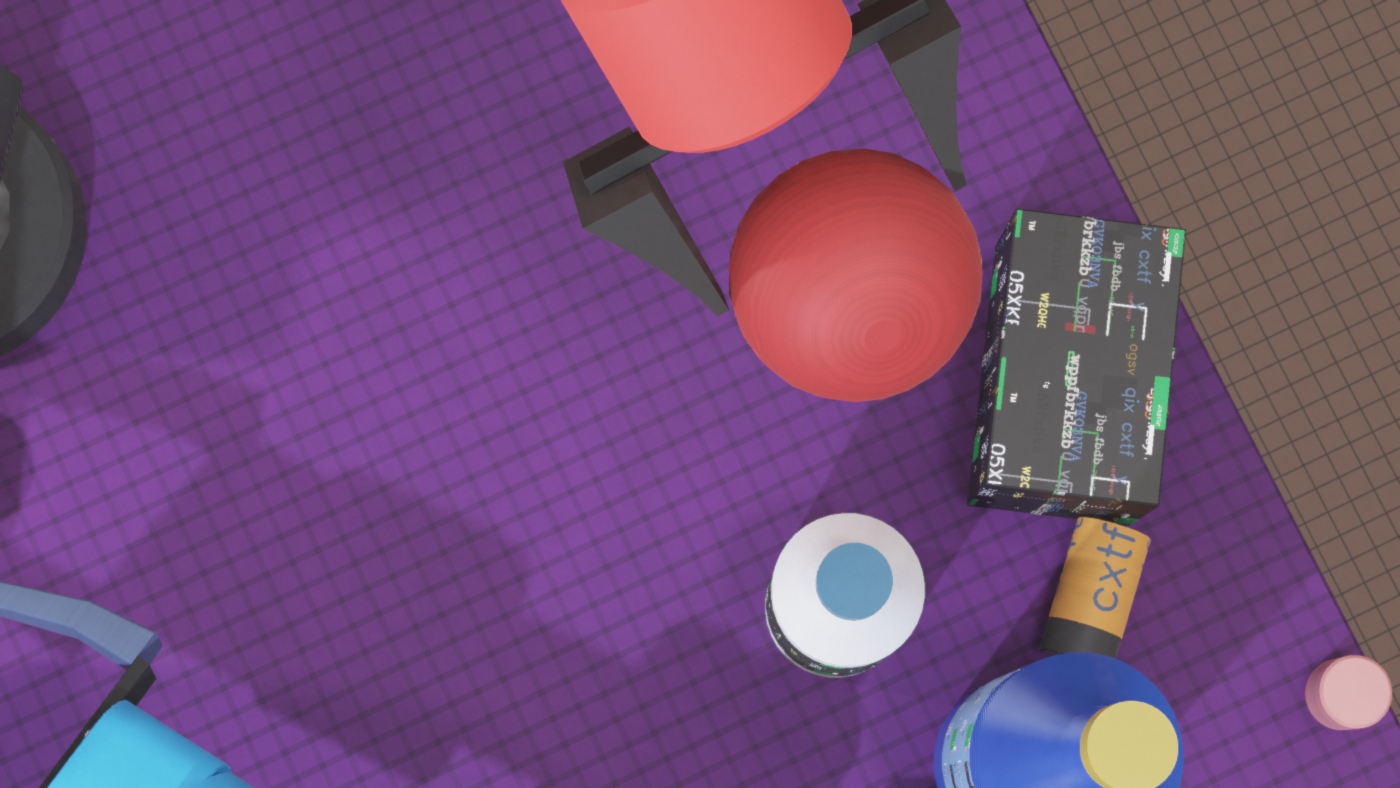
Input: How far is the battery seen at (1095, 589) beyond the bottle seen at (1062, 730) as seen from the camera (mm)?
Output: 213 mm farther.
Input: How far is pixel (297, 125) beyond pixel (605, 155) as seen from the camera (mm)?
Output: 385 mm farther.
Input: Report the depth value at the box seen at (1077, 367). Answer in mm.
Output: Depth: 1130 mm.
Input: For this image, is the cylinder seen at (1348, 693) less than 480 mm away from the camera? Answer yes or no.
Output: No
